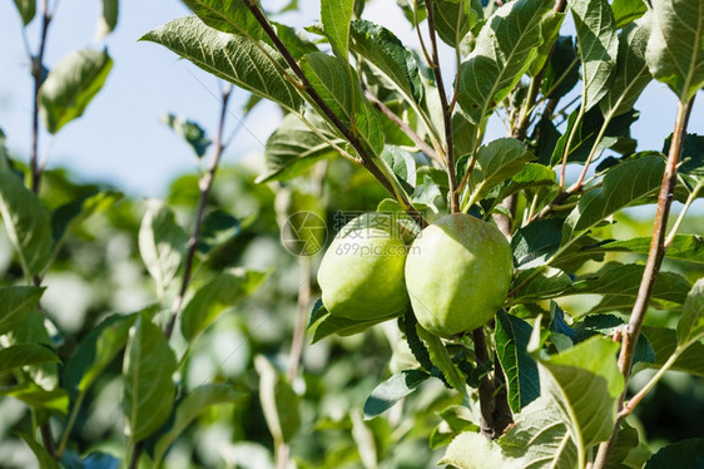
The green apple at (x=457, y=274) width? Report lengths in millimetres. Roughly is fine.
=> Close to 67 millimetres.
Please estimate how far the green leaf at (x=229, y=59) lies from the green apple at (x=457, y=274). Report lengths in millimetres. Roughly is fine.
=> That's roughly 173 millimetres.
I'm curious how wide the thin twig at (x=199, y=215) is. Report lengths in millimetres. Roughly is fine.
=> My estimate is 7 millimetres.
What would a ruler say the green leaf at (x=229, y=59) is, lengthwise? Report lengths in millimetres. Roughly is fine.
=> Estimated 89 millimetres.
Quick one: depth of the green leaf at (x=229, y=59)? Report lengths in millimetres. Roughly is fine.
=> 575 millimetres or so.
